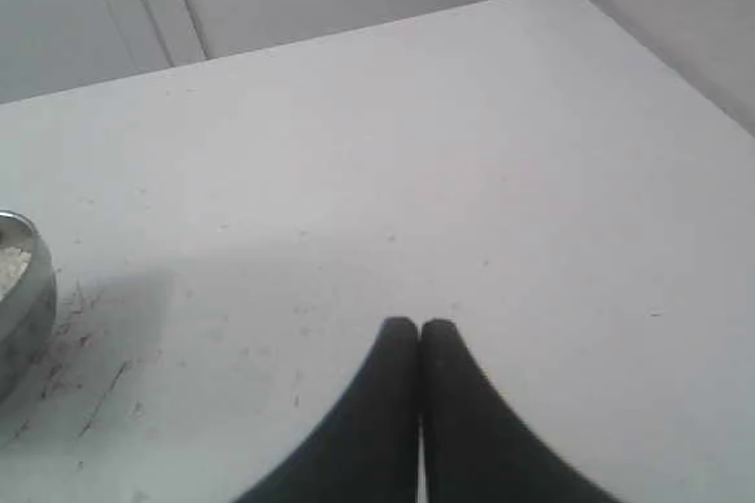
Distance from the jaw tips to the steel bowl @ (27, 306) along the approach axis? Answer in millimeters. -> roughly 199 millimeters
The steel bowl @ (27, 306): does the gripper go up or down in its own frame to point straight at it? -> down
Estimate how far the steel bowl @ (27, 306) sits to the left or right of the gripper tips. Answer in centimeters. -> 20.1 centimeters to the left
